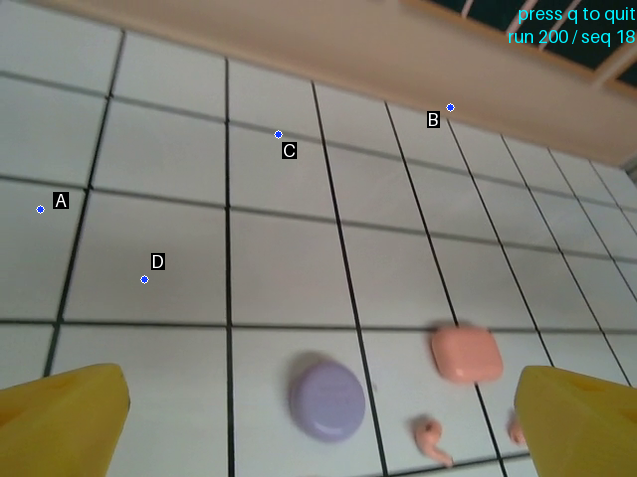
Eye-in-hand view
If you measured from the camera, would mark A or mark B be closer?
mark A
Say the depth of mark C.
about 0.388 m
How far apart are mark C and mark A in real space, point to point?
about 0.212 m
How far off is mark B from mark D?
about 0.468 m
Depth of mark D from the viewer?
about 0.261 m
